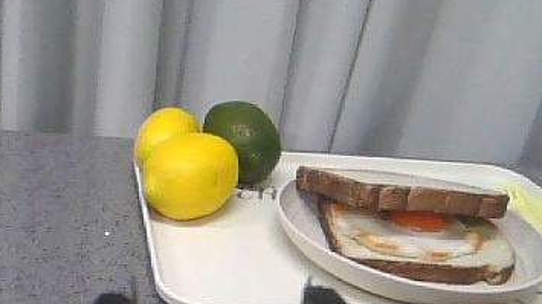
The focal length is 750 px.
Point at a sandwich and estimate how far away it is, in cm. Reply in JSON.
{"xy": [408, 226], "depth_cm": 53.5}
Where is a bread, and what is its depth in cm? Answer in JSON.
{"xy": [382, 190], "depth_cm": 50.9}
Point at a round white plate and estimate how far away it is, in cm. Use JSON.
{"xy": [296, 205], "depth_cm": 58.8}
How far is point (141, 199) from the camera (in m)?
0.567
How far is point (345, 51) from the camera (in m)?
0.732
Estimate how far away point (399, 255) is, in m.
0.501
